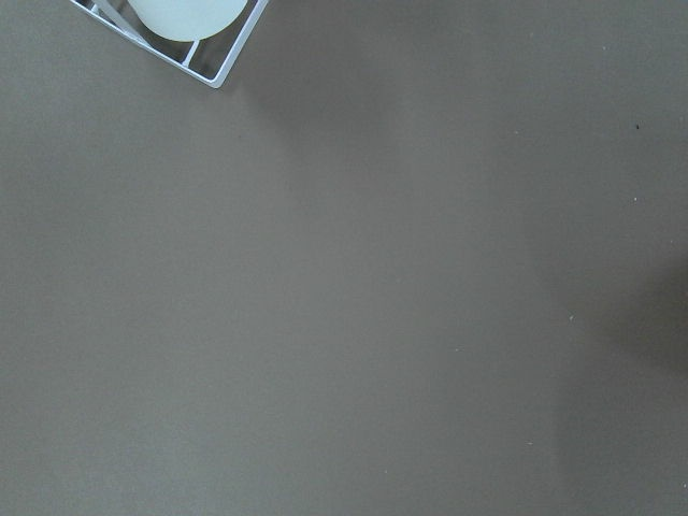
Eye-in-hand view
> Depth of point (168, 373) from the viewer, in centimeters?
Around 38.2 cm
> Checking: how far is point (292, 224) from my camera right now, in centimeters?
Around 37.9 cm
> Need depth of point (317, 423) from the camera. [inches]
Around 15.1 in
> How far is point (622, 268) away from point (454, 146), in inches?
Around 6.2 in
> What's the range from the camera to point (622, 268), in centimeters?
Around 37.9 cm
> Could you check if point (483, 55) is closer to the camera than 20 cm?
No
